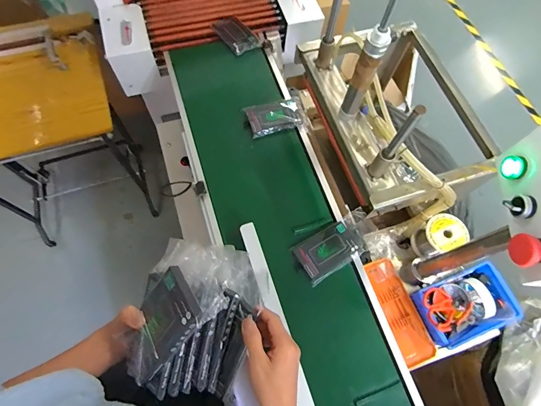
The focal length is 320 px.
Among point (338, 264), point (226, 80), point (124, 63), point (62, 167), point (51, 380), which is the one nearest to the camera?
point (51, 380)

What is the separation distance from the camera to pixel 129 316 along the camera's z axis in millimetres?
423

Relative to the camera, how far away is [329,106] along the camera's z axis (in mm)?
639

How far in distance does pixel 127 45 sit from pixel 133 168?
72.5 cm

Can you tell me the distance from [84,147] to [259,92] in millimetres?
897

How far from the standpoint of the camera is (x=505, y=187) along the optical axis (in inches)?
17.05

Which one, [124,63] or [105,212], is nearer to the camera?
[124,63]

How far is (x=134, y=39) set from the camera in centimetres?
88.3

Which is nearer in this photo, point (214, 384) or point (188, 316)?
point (188, 316)

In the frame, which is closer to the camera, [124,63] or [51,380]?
[51,380]

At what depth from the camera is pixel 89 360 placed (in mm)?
447

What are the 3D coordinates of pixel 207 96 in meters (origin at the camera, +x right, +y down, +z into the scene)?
(-0.207, -0.353, 1.068)

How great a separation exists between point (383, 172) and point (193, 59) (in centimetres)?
74.0

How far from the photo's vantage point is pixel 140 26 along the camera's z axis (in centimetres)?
89.3

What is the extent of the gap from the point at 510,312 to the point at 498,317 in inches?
1.02

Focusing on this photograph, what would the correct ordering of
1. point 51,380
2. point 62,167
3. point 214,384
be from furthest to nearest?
point 62,167
point 214,384
point 51,380

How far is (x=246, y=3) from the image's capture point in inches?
39.51

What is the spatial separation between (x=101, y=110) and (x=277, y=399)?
859 mm

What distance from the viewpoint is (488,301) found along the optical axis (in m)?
0.693

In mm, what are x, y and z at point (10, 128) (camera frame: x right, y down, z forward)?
(-694, -198, 862)

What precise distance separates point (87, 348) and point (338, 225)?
0.521 metres

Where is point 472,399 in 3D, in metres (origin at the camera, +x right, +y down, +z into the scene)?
(0.582, 0.567, 0.929)

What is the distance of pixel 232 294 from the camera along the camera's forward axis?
435mm
